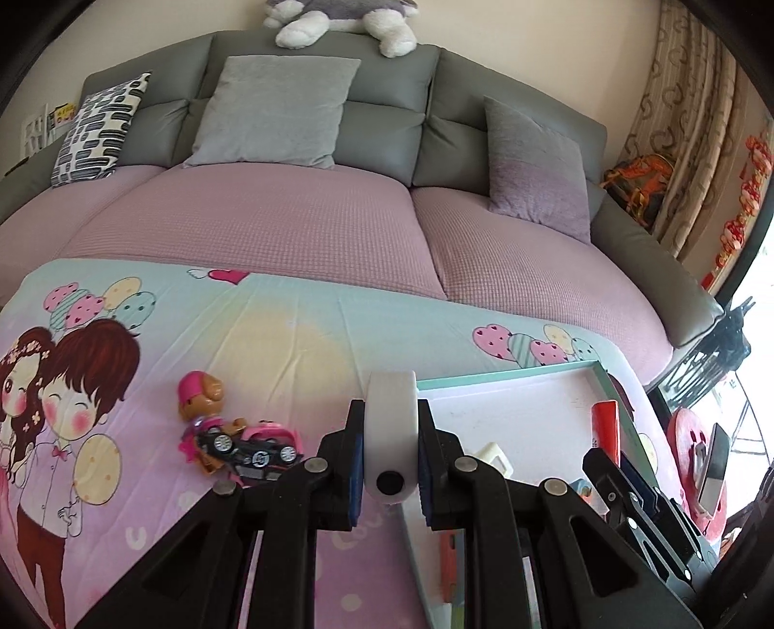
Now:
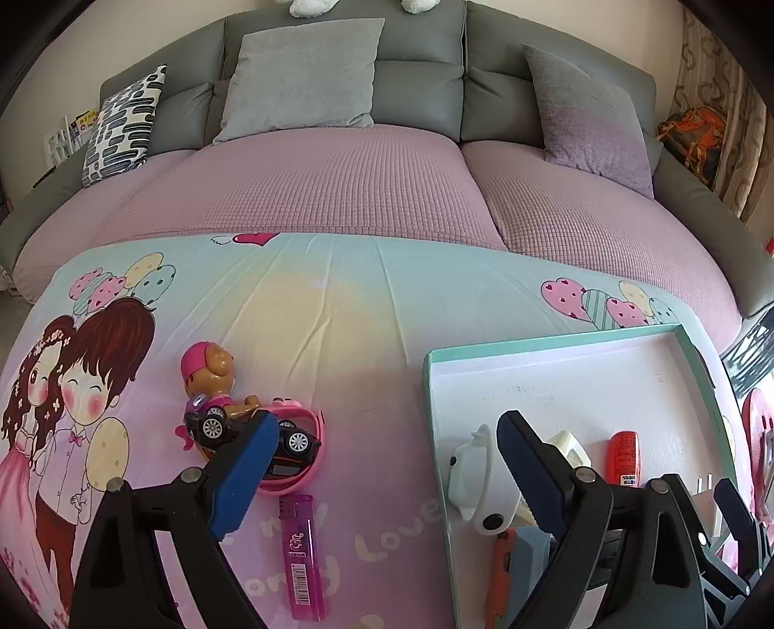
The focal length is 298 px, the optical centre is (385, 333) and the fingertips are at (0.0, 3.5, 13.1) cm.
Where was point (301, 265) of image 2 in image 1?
[272, 306]
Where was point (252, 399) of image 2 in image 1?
[240, 421]
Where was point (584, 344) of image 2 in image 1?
[509, 379]
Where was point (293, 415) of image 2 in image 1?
[276, 435]
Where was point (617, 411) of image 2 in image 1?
[538, 431]
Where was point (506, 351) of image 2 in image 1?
[443, 386]
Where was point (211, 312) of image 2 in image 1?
[194, 343]
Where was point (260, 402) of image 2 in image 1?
[247, 423]
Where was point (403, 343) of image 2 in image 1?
[360, 377]
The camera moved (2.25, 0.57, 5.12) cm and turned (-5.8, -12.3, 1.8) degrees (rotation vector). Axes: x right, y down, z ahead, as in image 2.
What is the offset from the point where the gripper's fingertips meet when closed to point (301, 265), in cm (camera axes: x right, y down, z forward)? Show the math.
Same point in image 1: (272, 306)
Lens distortion: too large to triangulate
Estimated depth ~ 26.1 cm
Right of the camera ~ -7.7 cm
Down from the camera ~ -6.2 cm
From the fingertips = (right, down, depth) - fingertips = (-7.7, -6.2, 26.1) - (0.0, 3.5, 13.1) = (-7.7, -9.7, 13.0) cm
Would closing now pinch that exact spot? no
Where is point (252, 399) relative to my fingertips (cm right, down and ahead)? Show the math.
Same point in image 1: (240, 421)
Lens distortion: too large to triangulate
Estimated depth ~ 17.3 cm
Right of the camera ~ -8.5 cm
Down from the camera ~ 4.2 cm
From the fingertips = (right, down, depth) - fingertips = (-8.5, 4.2, 17.3) - (0.0, 3.5, 13.1) = (-8.5, 0.7, 4.2) cm
Would closing now pinch that exact spot? no
